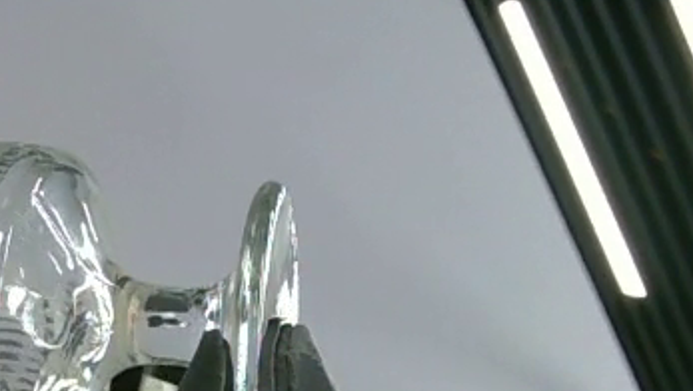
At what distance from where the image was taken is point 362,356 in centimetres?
92.0

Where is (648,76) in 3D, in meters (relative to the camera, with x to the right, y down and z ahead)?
(0.869, -0.343, 2.620)

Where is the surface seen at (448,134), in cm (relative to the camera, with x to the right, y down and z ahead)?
(10.6, -6.4, 94.0)

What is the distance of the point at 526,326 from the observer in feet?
3.153

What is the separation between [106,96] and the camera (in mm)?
859

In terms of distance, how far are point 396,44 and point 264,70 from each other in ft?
0.470

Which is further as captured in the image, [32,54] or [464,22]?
[464,22]

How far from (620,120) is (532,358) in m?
2.027

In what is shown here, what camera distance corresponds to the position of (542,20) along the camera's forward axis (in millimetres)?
3016

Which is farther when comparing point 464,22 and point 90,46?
point 464,22

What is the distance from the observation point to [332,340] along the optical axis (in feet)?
2.993

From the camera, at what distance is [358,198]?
0.919 metres

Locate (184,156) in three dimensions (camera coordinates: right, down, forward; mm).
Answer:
(-167, -40, 877)

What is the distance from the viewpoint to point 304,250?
2.972ft

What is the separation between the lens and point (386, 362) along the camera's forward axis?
3.037ft

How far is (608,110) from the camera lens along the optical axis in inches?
113.27

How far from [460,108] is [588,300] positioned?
0.256 m

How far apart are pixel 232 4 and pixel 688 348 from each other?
8.450 ft

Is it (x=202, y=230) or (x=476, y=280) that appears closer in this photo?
(x=202, y=230)

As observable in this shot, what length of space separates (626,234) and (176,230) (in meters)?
2.480

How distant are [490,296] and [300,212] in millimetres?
228
